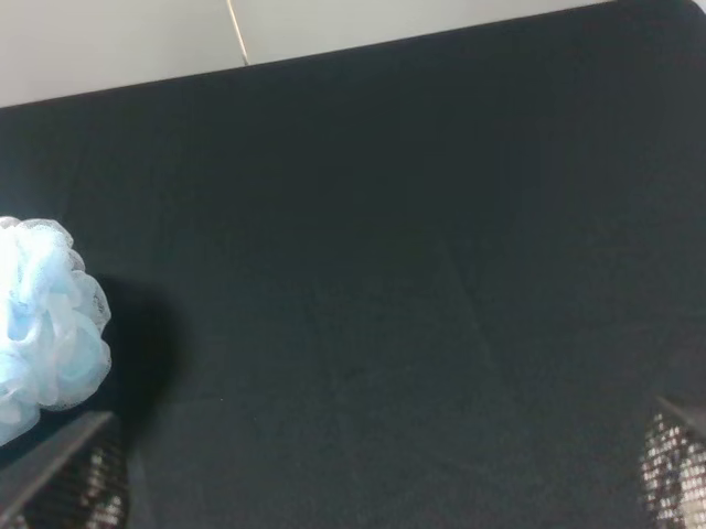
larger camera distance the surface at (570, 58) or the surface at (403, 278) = surface at (570, 58)
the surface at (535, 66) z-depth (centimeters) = 60.8
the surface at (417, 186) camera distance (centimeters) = 52.8
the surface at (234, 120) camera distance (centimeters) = 61.0
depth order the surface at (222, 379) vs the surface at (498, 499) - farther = surface at (222, 379)
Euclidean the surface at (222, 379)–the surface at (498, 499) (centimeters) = 18.5
